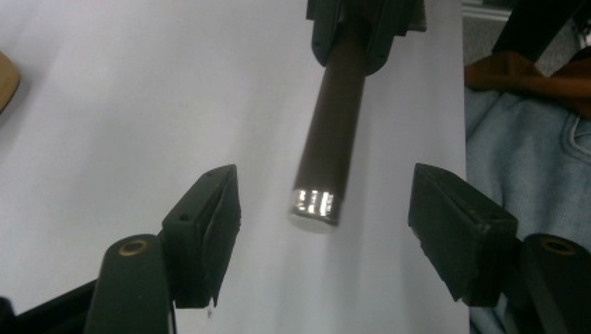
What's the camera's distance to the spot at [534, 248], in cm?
That's 6.3 cm.
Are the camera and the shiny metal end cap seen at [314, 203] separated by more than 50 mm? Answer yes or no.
yes
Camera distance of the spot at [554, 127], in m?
Roughly 0.280 m.
